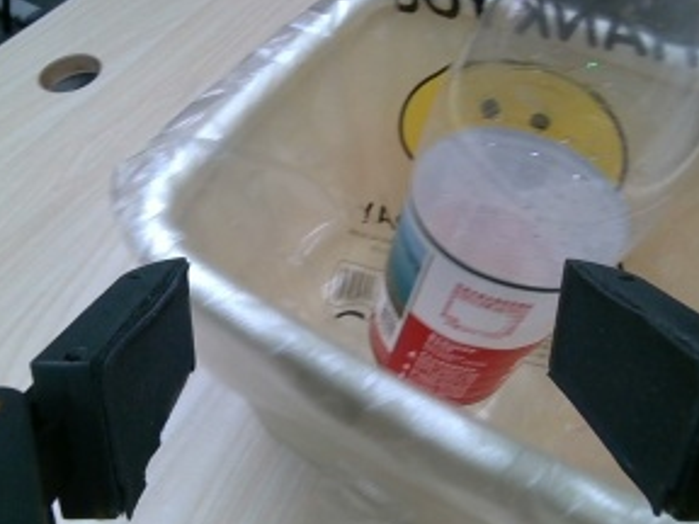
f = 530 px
pixel of the lined bin: 180,236
lens-to-surface at 365,71 distance: 22 cm
the surface at 311,253 depth (from camera): 29 cm
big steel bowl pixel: not visible
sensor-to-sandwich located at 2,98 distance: not in view
